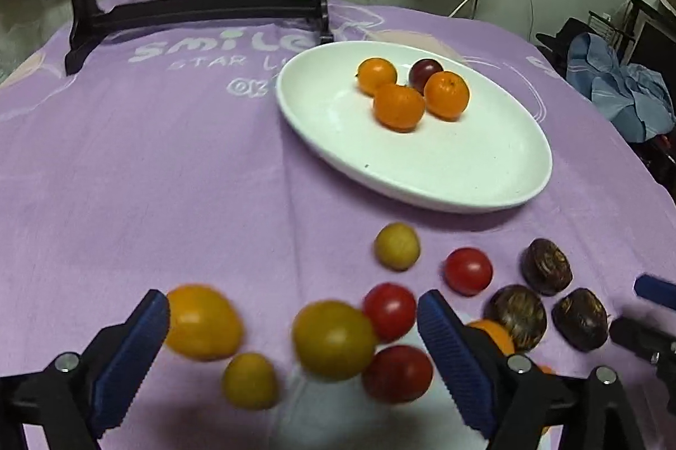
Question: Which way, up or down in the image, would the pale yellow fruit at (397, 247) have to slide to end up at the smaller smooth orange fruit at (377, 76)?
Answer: up

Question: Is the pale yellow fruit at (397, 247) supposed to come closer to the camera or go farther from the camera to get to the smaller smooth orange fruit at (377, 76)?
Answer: farther

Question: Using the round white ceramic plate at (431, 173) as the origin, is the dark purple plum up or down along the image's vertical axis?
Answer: up

